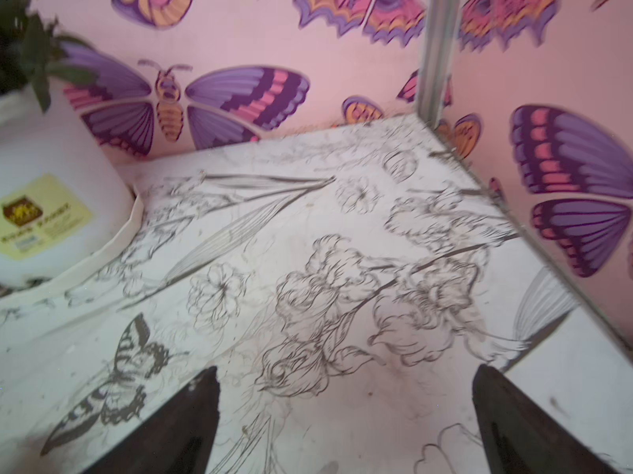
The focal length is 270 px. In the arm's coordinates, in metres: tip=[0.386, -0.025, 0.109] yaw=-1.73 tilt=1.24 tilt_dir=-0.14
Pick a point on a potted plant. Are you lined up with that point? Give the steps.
Potted plant: pixel (35, 196)
Going straight down, the gripper lands at: (355, 441)
Offset right in the image ~ -0.248 m
Offset up in the image ~ 0.131 m
Image right, in the arm's axes = (cos(yaw), sin(yaw)) = (cos(-1.73), sin(-1.73)) = (-0.159, -0.987)
Image up, in the arm's axes = (-sin(yaw), cos(yaw)) = (0.987, -0.159)
Move = offset right * image right + offset up * image up = -0.248 * (-0.159, -0.987) + 0.131 * (0.987, -0.159) = (0.169, 0.224) m
Target = tip + move = (0.386, -0.025) + (0.169, 0.224) = (0.555, 0.199) m
Distance to move = sqrt(0.169**2 + 0.224**2) = 0.281 m
Lined up (within 0.02 m)? 0.281 >= 0.02, so no
